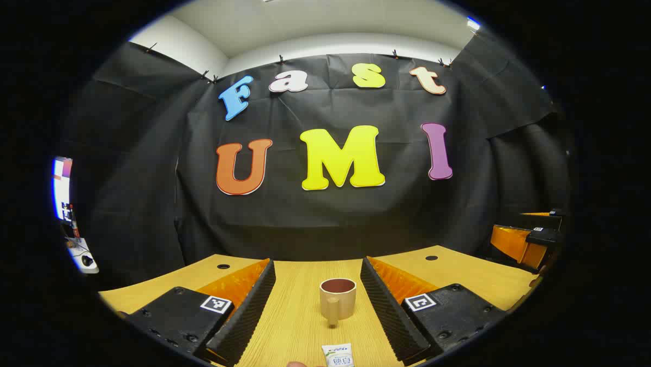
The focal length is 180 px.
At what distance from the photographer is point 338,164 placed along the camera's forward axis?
69.2 cm

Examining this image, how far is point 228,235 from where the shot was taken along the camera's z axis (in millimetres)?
644

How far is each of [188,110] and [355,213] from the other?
1033mm

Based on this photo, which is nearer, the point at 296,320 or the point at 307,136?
the point at 296,320

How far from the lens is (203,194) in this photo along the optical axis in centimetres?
64.0

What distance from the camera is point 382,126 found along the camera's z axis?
2.324 ft

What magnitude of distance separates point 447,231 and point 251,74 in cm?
142.2

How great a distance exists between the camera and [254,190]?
684mm

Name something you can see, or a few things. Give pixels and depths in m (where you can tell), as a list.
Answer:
- beige cup (338,299): 0.246 m
- wooden desktop (294,322)
- white toothpaste tube (339,362)

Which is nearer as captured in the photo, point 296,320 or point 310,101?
point 296,320

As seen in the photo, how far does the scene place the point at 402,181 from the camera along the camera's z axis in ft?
2.23

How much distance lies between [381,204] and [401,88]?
0.69 meters

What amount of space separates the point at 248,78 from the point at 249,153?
0.56 meters

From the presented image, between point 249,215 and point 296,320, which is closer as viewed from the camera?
point 296,320

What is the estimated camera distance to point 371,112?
0.72 meters

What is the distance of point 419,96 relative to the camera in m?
0.73

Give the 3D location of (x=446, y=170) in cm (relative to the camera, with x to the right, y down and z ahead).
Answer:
(54.7, -7.4, 64.7)

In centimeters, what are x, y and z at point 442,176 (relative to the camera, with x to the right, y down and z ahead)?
(52.2, -4.2, 64.8)
